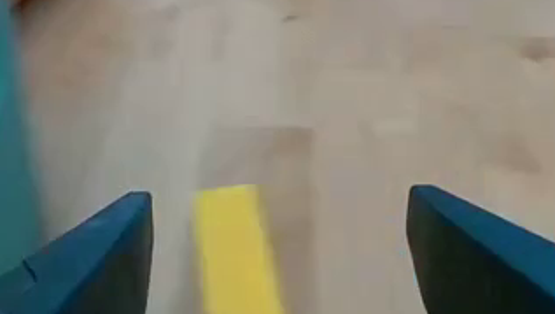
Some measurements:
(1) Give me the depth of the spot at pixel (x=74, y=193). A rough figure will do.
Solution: 228 mm
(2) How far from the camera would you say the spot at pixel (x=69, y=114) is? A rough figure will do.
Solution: 262 mm
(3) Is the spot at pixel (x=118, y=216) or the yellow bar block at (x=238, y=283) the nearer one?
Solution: The spot at pixel (x=118, y=216)
